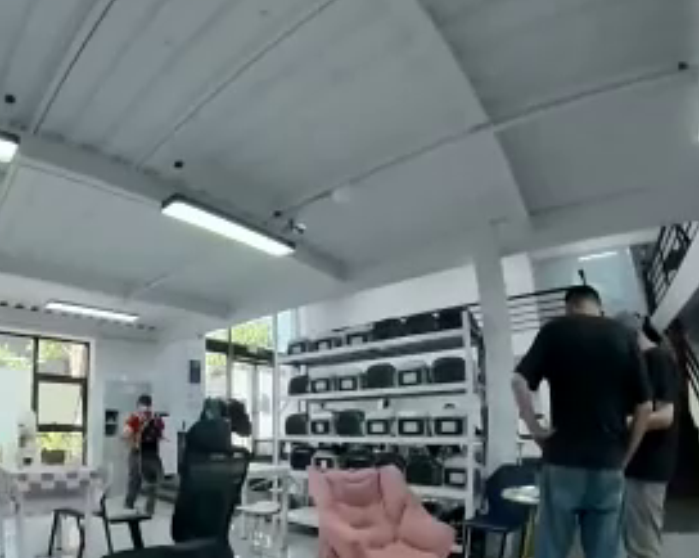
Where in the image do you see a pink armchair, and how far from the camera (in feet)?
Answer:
<386, 536>, 7 feet
